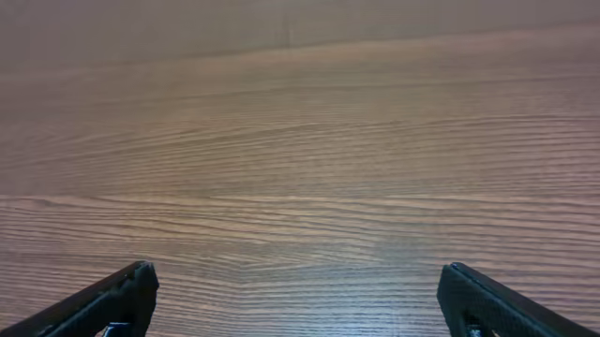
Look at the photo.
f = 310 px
1. Now determine: the spot at (188, 36) or the spot at (127, 144), which is farther from the camera?
The spot at (188, 36).
2. quick q: the spot at (85, 301) farther from cam than the spot at (526, 27)? Answer yes or no.
No.
3. From the camera, how far is the spot at (487, 117)? Measure in cm.
34.6 centimeters.
4. The spot at (115, 190) is how far from the spot at (127, 144)? Measure in cm.
9.0 centimeters.
5. The spot at (173, 124) and the spot at (487, 117): distance? Measure in cm.
40.1 centimeters.
6. Camera distance of the spot at (173, 124)? Measure in cm.
42.9 centimeters.
7. Estimate the camera's range to the spot at (115, 190). Measure in cm.
34.2 centimeters.
